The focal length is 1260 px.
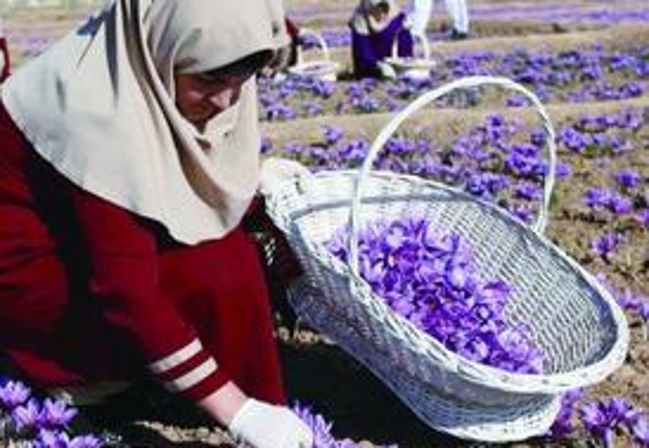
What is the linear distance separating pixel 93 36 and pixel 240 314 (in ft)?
3.43

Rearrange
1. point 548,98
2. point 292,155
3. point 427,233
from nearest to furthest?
point 427,233 < point 292,155 < point 548,98

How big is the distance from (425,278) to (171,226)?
3.29 feet

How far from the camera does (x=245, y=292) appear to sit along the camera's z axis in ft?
14.4

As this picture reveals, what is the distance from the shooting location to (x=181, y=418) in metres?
4.86

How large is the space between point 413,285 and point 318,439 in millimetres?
787

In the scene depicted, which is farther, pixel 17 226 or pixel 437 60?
pixel 437 60

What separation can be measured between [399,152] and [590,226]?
2.45 meters

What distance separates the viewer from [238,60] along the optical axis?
3992mm

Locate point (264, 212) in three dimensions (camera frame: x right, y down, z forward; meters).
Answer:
(-0.23, -0.04, 4.96)

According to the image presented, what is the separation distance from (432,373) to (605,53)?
44.6 feet

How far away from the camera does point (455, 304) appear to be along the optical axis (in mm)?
4543

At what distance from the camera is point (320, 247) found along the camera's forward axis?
4442mm

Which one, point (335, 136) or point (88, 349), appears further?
point (335, 136)

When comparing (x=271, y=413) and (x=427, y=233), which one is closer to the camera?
(x=271, y=413)

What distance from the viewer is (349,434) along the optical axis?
4608 millimetres

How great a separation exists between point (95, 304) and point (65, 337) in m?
0.22

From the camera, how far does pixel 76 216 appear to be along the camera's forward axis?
13.6 feet

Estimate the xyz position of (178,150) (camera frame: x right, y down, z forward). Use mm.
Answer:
(-482, -241, 4248)

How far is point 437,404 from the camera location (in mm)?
4172

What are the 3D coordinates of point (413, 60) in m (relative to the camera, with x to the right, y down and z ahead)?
(1.06, -1.93, 15.07)

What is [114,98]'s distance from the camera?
13.4 ft

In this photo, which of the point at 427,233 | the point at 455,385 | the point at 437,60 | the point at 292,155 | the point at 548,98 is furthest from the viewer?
the point at 437,60
